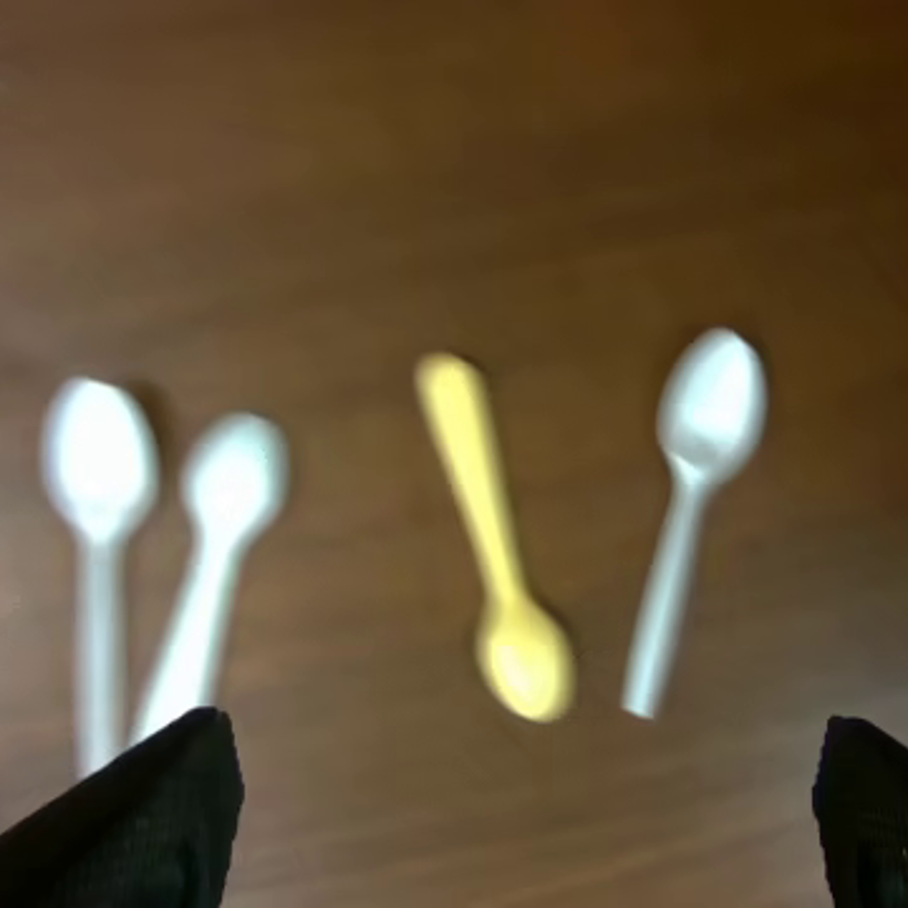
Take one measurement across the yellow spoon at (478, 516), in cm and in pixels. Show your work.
Real span ≈ 16.4 cm
Endpoints: (427, 356), (544, 719)
Span in pixels = sqrt((544 - 427)^2 + (719 - 356)^2) = 381 px
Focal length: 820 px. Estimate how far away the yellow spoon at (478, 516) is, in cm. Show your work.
Distance from the camera = focal length * real span / span in pixels = 820 * 16.4 / 381 = 35.3 cm
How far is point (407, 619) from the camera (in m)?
0.353
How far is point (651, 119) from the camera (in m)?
0.365
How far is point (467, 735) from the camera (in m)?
0.354
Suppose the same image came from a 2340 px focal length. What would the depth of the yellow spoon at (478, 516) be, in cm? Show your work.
Distance from the camera = focal length * real span / span in pixels = 2340 * 16.4 / 381 = 100.7 cm
